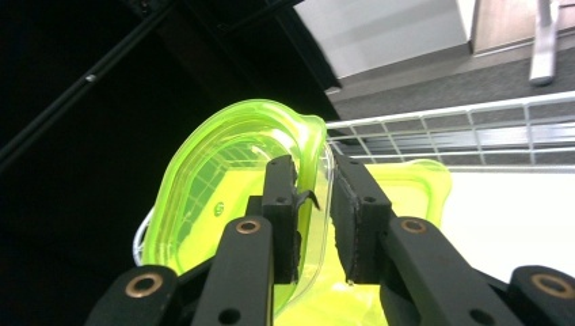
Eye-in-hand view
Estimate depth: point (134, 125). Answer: Approximately 112.6 cm
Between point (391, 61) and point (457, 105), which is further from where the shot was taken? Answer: Point (391, 61)
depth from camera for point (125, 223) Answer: Approximately 112.2 cm
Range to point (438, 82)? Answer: Approximately 148.3 cm
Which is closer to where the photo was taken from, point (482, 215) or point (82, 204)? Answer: Point (482, 215)
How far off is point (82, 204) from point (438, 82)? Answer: Approximately 164.4 cm
